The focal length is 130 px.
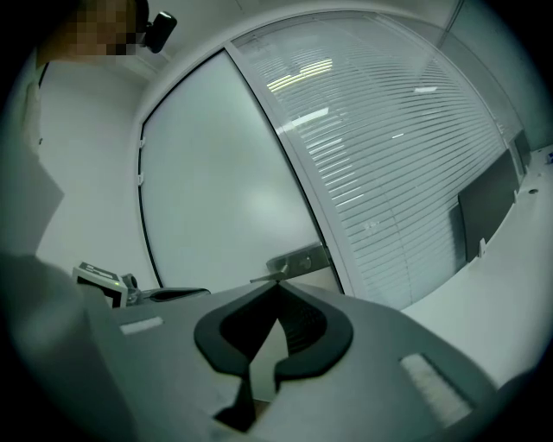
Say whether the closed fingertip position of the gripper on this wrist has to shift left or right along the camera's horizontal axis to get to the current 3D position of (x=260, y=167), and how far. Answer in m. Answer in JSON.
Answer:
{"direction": "left", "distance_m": 0.048}

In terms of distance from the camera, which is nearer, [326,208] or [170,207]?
[326,208]

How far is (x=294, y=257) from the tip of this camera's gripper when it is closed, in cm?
25.5

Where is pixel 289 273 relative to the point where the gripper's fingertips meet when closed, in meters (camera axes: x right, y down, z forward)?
(0.038, 0.105, 0.251)

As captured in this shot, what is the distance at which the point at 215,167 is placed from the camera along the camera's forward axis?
43.5 cm

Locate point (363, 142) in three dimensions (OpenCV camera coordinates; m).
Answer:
(0.239, -0.213, 0.299)

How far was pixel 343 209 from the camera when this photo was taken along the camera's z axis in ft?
1.038

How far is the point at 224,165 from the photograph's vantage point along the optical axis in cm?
42.4

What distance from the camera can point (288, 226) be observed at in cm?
36.8

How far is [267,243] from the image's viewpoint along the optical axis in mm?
385

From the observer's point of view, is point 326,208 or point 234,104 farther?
point 234,104

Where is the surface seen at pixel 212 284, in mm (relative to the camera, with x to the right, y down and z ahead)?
(-258, 259, 447)

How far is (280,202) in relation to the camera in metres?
0.373

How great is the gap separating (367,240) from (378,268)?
88 millimetres

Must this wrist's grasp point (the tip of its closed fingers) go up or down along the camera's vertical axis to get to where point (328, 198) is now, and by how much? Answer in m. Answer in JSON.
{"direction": "up", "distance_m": 0.104}

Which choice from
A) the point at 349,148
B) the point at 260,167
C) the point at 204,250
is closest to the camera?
the point at 349,148

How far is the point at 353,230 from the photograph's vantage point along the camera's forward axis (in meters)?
0.310

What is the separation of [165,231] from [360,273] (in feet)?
2.663

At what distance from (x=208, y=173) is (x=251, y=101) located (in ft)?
1.062

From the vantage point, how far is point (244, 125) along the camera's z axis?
0.403 meters

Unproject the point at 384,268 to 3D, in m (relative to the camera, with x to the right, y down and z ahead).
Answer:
(0.291, 0.139, 0.288)

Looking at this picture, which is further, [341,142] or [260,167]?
[260,167]

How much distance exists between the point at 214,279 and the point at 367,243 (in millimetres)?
524

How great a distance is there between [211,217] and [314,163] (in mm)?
383

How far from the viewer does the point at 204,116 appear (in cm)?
46.0

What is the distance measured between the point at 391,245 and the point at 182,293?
479mm

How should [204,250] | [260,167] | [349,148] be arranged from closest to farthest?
[349,148] → [260,167] → [204,250]
